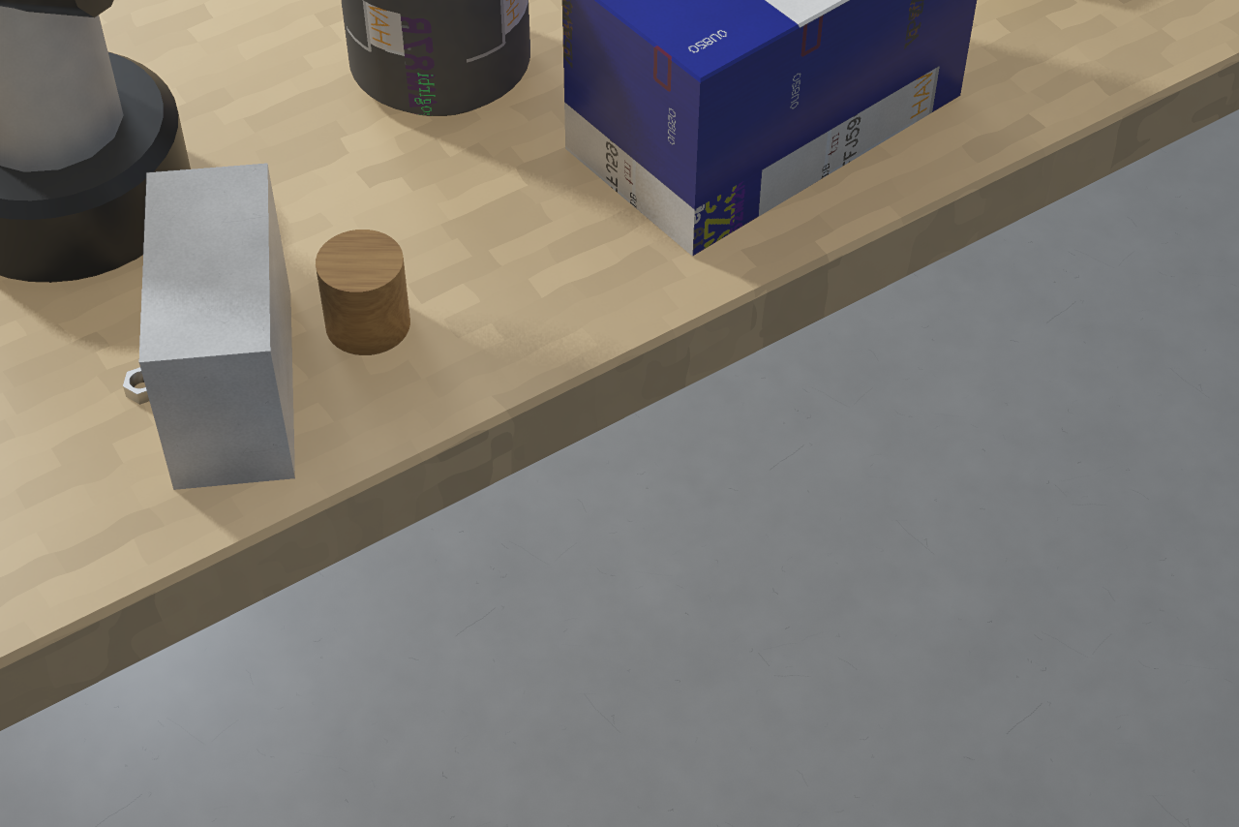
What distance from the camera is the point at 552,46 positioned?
0.70m

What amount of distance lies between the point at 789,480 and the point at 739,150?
3.213 ft

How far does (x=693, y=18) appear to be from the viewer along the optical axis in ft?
1.96

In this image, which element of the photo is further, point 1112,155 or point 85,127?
point 1112,155

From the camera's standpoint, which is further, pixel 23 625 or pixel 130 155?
pixel 130 155

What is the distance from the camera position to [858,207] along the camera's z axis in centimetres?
65.0

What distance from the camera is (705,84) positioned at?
582mm

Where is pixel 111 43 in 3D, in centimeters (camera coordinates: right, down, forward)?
(-17.7, -12.9, 70.1)

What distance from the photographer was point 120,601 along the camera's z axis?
55.0cm

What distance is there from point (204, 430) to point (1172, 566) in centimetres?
111.4

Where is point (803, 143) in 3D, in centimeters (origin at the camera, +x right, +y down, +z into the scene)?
(5.8, -8.5, 63.7)

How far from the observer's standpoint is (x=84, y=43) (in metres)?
0.59

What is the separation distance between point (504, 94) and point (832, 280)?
0.421ft

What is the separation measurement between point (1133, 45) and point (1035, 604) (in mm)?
858

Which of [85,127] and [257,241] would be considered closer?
[257,241]

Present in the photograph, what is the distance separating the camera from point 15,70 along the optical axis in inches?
22.79

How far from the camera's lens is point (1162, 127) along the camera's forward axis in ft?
2.30
